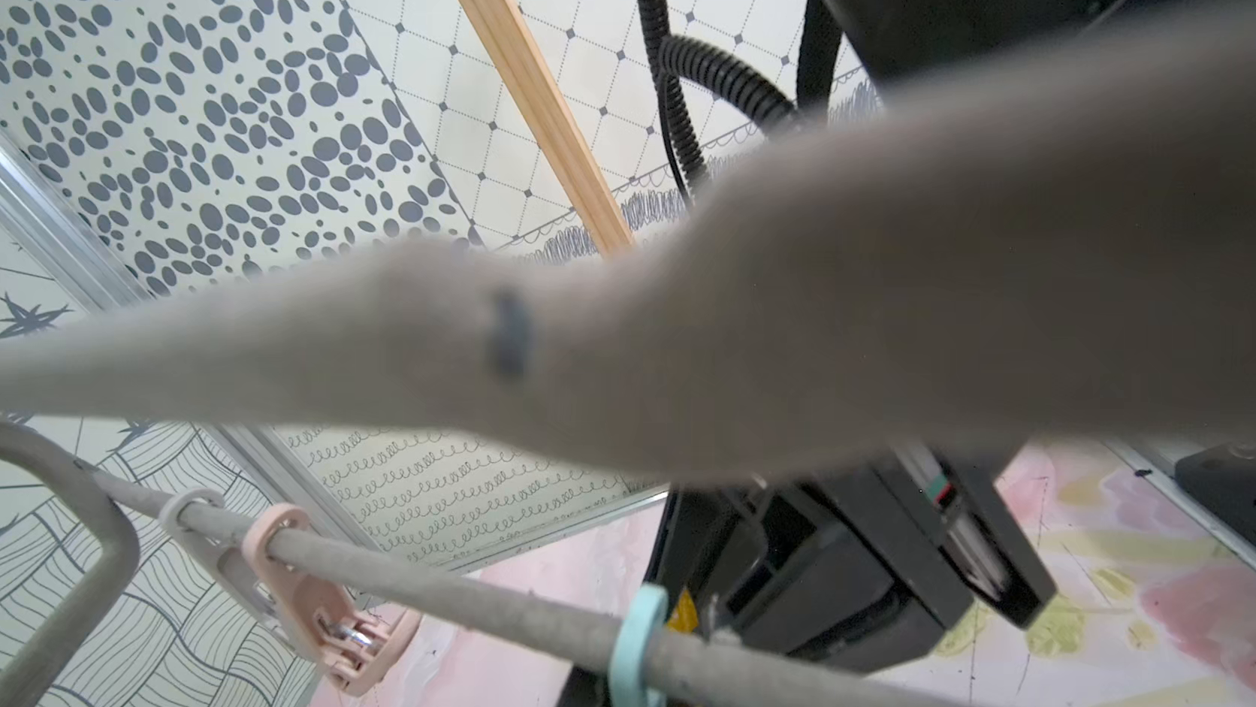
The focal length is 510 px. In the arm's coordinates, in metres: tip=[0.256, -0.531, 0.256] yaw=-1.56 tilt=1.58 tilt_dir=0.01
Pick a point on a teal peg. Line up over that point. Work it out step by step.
Teal peg: pixel (632, 681)
Where the gripper would land: below the image
Gap right in the image ≈ 0.008 m
Gap up in the image ≈ -0.022 m, ignoring height (the point only appears above the landing spot because of the viewpoint)
Image right, in the arm's axes = (cos(yaw), sin(yaw)) = (cos(-1.56), sin(-1.56)) = (0.011, -1.000)
Image up, in the arm's axes = (-sin(yaw), cos(yaw)) = (1.000, 0.011)
Move = gap right × image right + gap up × image up = 0.008 × (0.011, -1.000) + (-0.022) × (1.000, 0.011) = (-0.022, -0.008) m
New position = tip + move = (0.256, -0.531) + (-0.022, -0.008) = (0.234, -0.539) m
Distance to move = √((-0.022)² + (-0.008)²) = 0.023 m
Lined up already (within 0.02 m)? 0.023 ≥ 0.02, so no
